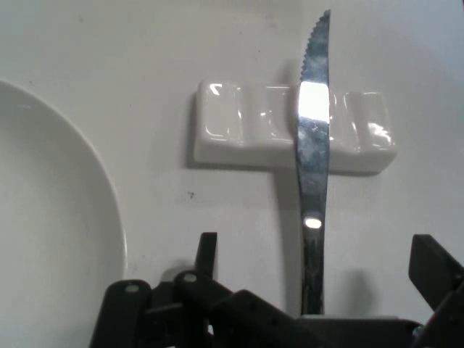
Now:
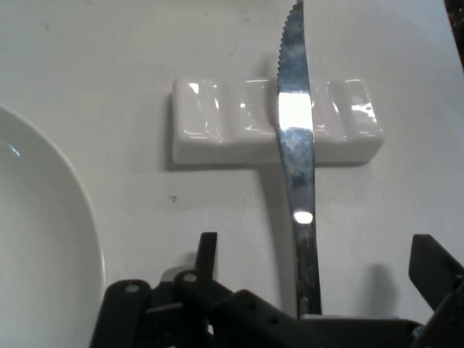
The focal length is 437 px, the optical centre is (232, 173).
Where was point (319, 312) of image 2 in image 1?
[321, 313]
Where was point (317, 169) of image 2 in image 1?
[330, 177]
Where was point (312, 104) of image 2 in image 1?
[330, 115]
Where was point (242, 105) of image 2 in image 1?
[263, 111]
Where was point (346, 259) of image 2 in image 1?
[351, 266]
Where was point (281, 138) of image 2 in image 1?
[298, 146]
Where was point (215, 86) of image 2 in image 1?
[238, 90]
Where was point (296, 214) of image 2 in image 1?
[306, 218]
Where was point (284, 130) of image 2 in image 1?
[301, 139]
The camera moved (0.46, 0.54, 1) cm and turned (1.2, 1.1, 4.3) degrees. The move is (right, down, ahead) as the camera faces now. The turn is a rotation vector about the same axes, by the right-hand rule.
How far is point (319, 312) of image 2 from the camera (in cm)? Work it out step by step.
In image 1: (321, 313)
Lens distortion: small
With the camera's turn undone = (321, 313) rotated by (-1.2, -1.1, -4.3) degrees = (323, 316)
Parallax in x = 323 - 319 = 4 px, too small to triangulate
Depth by eye: about 20.2 cm
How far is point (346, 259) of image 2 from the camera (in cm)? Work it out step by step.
In image 1: (351, 266)
Lens distortion: small
With the camera's turn undone = (351, 266) rotated by (-1.2, -1.1, -4.3) degrees = (350, 266)
Parallax in y = 266 - 259 = 7 px, too small to triangulate
Depth by eye: about 22.3 cm
